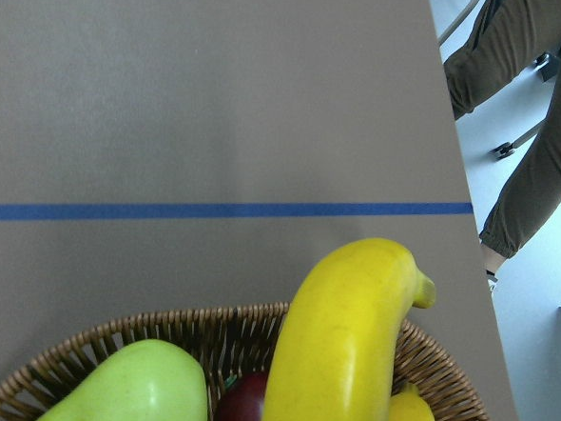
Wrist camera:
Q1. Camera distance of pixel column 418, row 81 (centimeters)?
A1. 37.6cm.

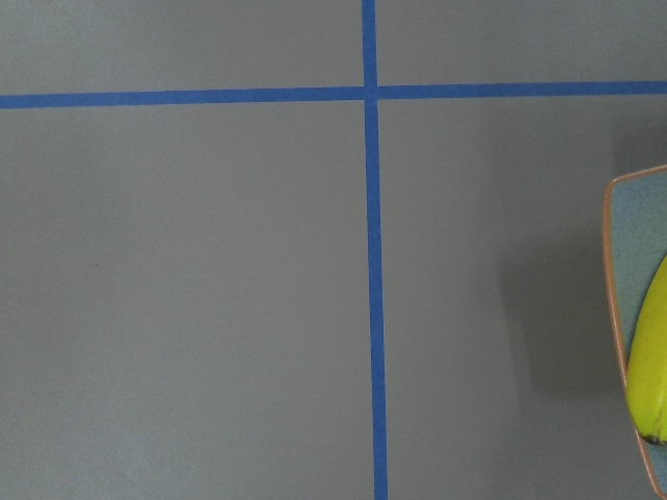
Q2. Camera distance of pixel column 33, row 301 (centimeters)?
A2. 36.3cm.

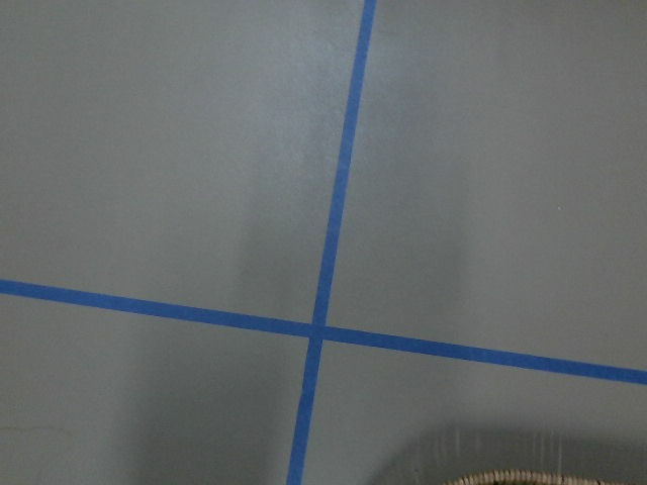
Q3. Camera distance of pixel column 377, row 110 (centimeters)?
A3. 37.8cm.

